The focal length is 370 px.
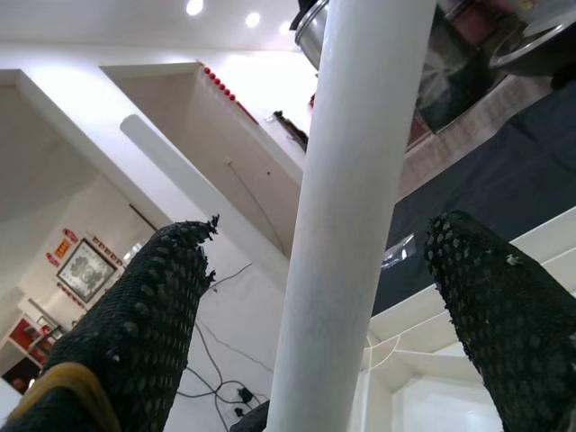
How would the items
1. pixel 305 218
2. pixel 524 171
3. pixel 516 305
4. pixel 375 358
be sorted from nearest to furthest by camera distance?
pixel 516 305 → pixel 305 218 → pixel 375 358 → pixel 524 171

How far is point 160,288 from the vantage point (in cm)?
7.0

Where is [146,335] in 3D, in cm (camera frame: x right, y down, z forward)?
(-2.3, 2.1, 6.3)

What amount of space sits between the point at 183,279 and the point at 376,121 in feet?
0.179

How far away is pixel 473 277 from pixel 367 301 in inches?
0.99

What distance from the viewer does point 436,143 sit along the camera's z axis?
940mm

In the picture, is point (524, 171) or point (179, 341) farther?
point (524, 171)

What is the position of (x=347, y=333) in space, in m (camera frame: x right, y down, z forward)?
(0.015, 0.029, 0.089)

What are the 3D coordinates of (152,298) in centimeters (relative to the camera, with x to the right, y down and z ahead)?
(-2.4, 1.5, 6.7)

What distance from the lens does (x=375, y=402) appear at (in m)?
0.312

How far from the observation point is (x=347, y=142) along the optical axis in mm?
83

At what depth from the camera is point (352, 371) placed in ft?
0.303

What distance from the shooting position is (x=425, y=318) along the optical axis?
35.3 cm

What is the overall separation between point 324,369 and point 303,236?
33 millimetres

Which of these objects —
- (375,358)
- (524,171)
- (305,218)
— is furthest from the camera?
(524,171)

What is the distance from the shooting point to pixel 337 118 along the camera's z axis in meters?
0.083

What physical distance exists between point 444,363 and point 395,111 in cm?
27.0

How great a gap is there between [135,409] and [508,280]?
70 millimetres

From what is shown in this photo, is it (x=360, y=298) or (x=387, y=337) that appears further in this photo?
(x=387, y=337)

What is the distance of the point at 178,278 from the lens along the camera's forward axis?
0.077 m

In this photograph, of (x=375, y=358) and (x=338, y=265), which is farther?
(x=375, y=358)

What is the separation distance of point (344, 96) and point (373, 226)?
31mm

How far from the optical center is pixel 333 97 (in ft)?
0.273
